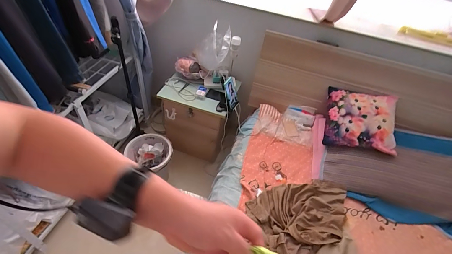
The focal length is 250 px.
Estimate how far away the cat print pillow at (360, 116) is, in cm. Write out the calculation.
Opposite edges: (326, 114), (394, 125)
True size across the view ≈ 35.9 cm
Apparent size = sqrt((394 - 326)^2 + (125 - 114)^2) = 69 px
Distance = focal length * true size / apparent size = 250 * 35.9 / 69 = 130.1 cm
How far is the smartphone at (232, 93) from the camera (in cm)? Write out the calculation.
Opposite edges: (228, 76), (233, 109)
True size across the view ≈ 18.5 cm
Apparent size = sqrt((233 - 228)^2 + (109 - 76)^2) = 33 px
Distance = focal length * true size / apparent size = 250 * 18.5 / 33 = 140.2 cm
